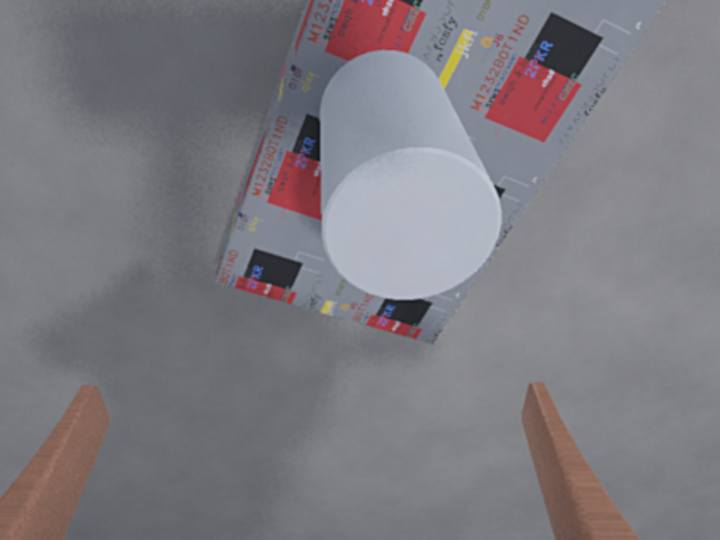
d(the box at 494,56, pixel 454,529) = 37.3 centimeters
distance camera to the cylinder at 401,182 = 13.0 centimeters
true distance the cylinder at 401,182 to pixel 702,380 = 31.6 centimeters
